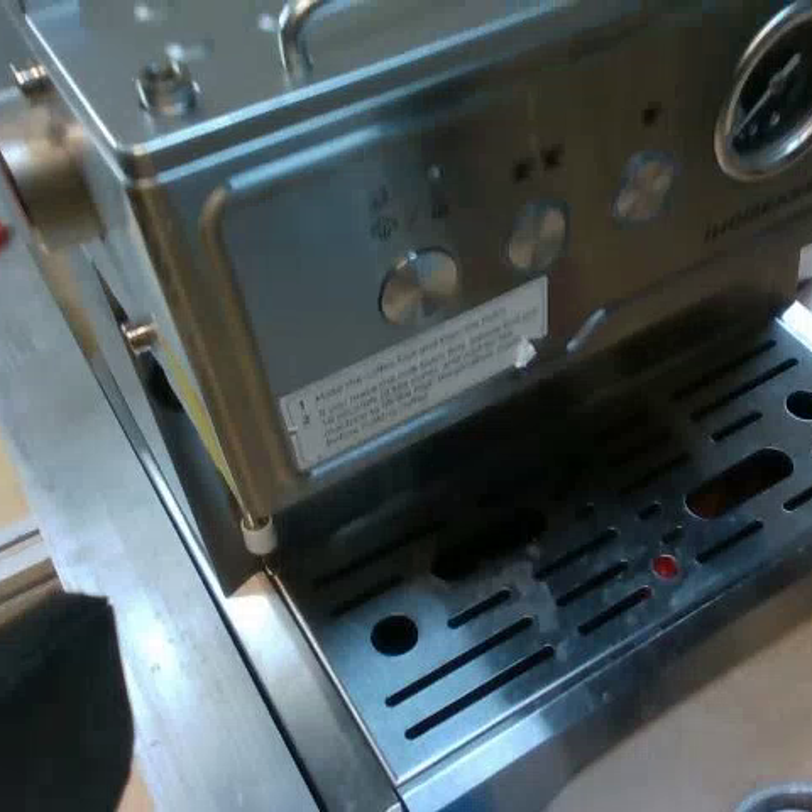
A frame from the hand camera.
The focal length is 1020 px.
<question>Roughly how long would you say the white label is? A rough figure will do.</question>
<answer>roughly 67 millimetres</answer>
<question>Which is at a greater distance from the camera, the drip tray or the espresso machine?</question>
<answer>the drip tray</answer>
<question>Report the depth value at the white label. A rough figure will do.</question>
<answer>roughly 228 millimetres</answer>
